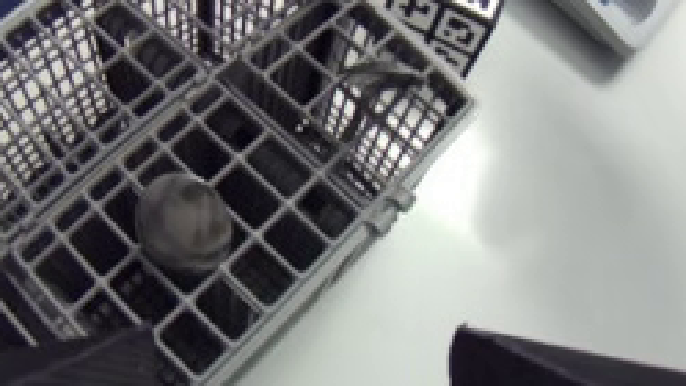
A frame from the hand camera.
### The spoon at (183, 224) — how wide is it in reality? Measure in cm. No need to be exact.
3 cm

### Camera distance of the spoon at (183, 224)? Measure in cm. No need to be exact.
17 cm

